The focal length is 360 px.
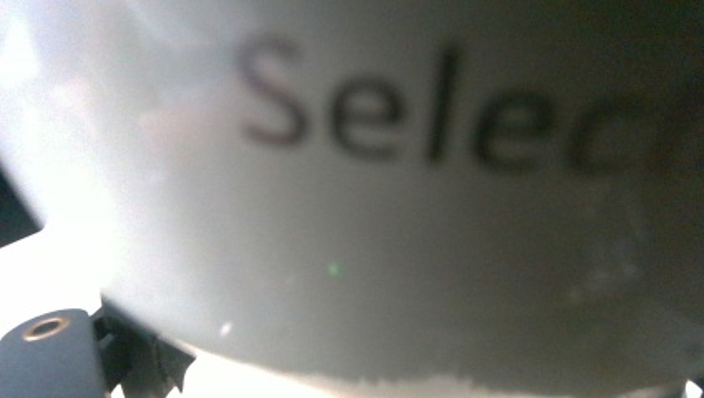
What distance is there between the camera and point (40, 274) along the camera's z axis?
330 mm

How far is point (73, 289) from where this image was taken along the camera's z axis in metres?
0.314

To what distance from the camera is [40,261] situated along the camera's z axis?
1.135ft
